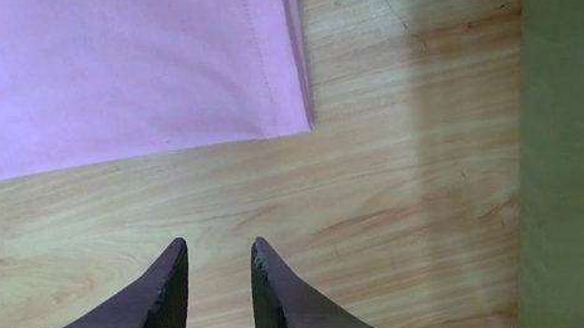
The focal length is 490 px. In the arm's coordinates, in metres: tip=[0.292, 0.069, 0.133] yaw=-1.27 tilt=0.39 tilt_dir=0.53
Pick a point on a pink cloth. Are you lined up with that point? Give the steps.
Pink cloth: pixel (23, 28)
Going straight down, the gripper lands at: (241, 119)
Offset right in the picture ~ -0.107 m
Offset up in the picture ~ 0.045 m
Picture right, in the arm's axes = (cos(yaw), sin(yaw)) = (cos(-1.27), sin(-1.27)) = (0.296, -0.955)
Picture up, in the arm's axes = (-sin(yaw), cos(yaw)) = (0.955, 0.296)
Move = offset right * picture right + offset up * picture up = -0.107 * (0.296, -0.955) + 0.045 * (0.955, 0.296) = (0.011, 0.116) m
New position = tip + move = (0.292, 0.069) + (0.011, 0.116) = (0.303, 0.185) m
Distance to move = sqrt(0.011**2 + 0.116**2) = 0.117 m
Lined up (within 0.02 m)? 0.117 >= 0.02, so no
